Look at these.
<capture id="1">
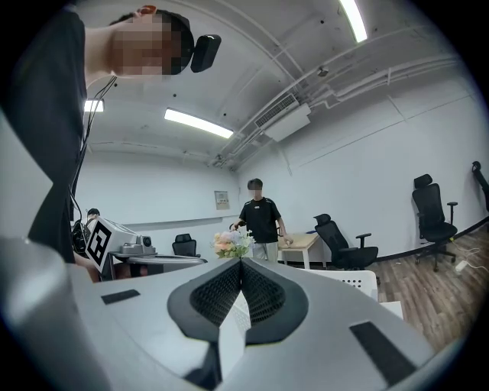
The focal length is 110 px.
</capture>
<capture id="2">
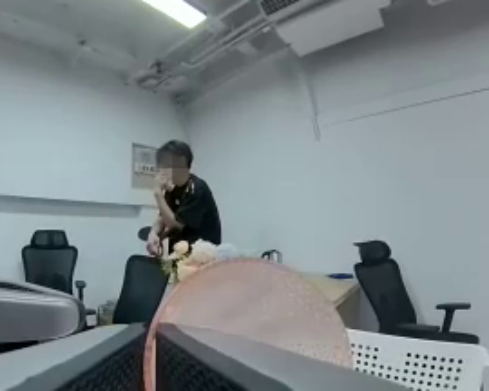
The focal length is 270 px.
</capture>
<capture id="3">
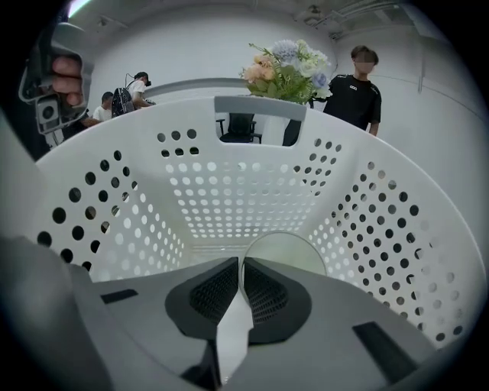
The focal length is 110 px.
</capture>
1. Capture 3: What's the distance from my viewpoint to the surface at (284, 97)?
The depth of the surface at (284, 97) is 0.24 meters.
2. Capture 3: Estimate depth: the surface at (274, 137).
Relative to the camera, the surface at (274, 137) sits at a depth of 0.35 meters.
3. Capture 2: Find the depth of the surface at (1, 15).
Looking through the camera, the surface at (1, 15) is about 1.41 meters away.
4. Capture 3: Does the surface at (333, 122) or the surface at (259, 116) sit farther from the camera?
Depth comparison of the surface at (333, 122) and the surface at (259, 116): the farther is the surface at (259, 116).
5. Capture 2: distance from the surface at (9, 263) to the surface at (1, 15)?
In the real scene, the surface at (9, 263) and the surface at (1, 15) are separated by 2.26 meters, point to point.
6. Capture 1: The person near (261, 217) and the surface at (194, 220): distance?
The distance of the person near (261, 217) from the surface at (194, 220) is about 1.82 meters.
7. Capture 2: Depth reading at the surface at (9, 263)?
The depth at the surface at (9, 263) is 1.81 meters.
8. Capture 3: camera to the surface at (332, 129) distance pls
In camera coordinates, the surface at (332, 129) has a depth of 0.10 meters.
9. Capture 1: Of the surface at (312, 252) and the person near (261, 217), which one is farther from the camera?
From the camera's viewpoint, the farther of the person near (261, 217) and the surface at (312, 252) is the surface at (312, 252).
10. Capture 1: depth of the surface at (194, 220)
The range from the camera to the surface at (194, 220) is 2.70 meters.
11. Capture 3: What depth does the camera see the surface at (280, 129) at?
The surface at (280, 129) appears at a camera distance of 0.33 meters.
